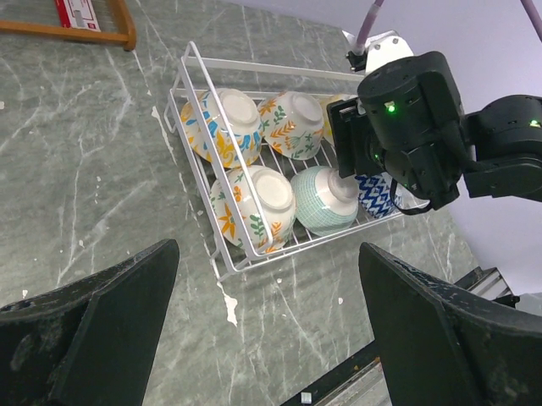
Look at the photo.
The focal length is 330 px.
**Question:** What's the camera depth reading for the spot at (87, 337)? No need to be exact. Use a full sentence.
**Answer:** The distance between the lens and the spot at (87, 337) is 8 cm.

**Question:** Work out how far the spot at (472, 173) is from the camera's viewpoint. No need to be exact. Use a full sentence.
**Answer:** From the lens, the spot at (472, 173) is about 27 cm away.

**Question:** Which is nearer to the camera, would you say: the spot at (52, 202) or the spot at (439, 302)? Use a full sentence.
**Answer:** Between the spot at (52, 202) and the spot at (439, 302), the one that comes first in depth is the spot at (439, 302).

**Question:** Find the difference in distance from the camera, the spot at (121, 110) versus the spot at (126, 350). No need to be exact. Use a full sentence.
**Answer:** Compared with the spot at (126, 350), the spot at (121, 110) is farther from the lens by 35 cm.

